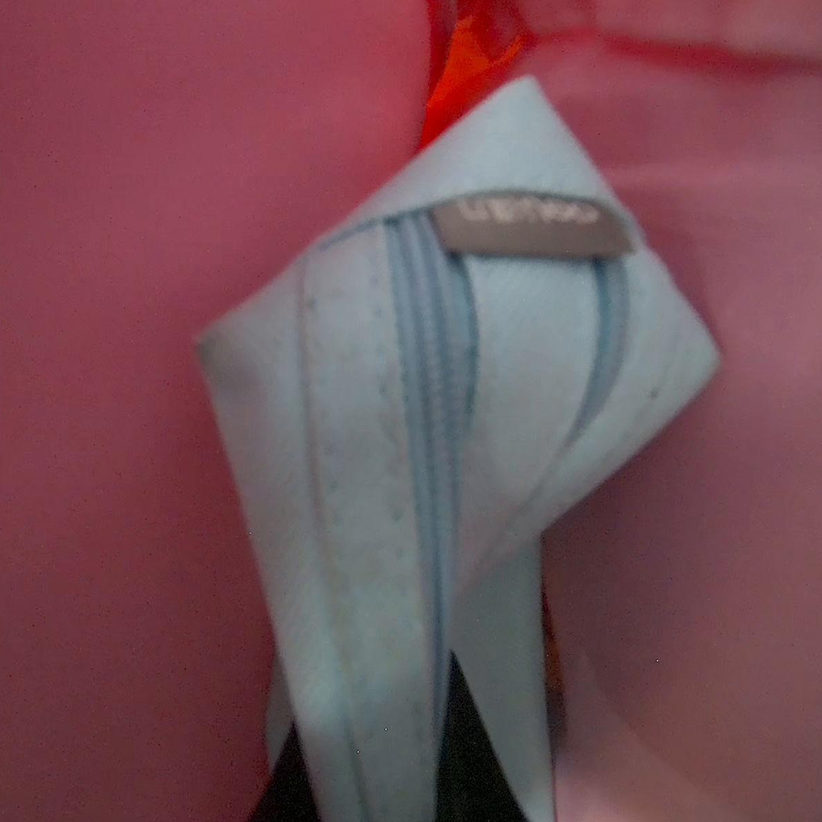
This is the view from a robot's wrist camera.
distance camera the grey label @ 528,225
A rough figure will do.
~7 centimeters
